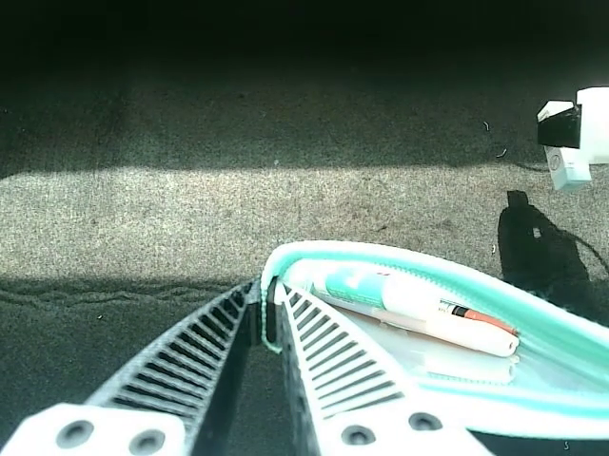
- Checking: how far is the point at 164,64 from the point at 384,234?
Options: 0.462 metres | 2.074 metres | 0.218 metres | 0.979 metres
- 0.218 metres
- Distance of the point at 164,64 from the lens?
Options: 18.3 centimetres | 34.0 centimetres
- 34.0 centimetres
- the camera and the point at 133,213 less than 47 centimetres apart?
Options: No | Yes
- Yes
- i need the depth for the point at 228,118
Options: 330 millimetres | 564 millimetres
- 330 millimetres
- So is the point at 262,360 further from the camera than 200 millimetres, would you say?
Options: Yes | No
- Yes
